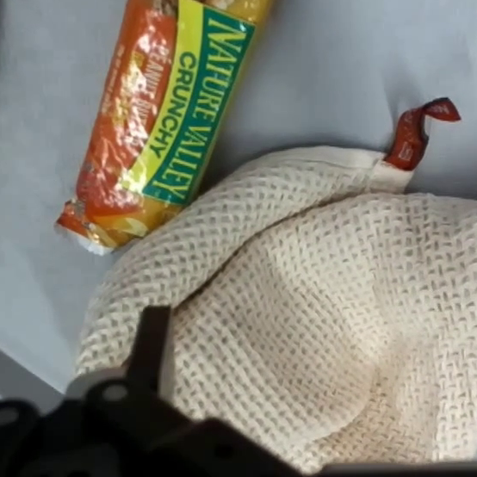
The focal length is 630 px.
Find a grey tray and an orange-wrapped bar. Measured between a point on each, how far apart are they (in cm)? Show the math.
Grey tray: at (340, 48), depth ≈ 21.6 cm
Orange-wrapped bar: at (176, 99), depth ≈ 20.3 cm
Offset in the image plane ≈ 5.9 cm
Depth offset = 21.6 - 20.3 = 1.3 cm
Total distance = √(offset in the image plane² + depth offset²) = √(5.9² + 1.3²) = 6.0 cm
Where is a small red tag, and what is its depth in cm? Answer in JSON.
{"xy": [415, 133], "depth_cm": 22.4}
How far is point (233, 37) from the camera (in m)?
0.192
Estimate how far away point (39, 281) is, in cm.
27.0
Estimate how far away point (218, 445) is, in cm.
9.1
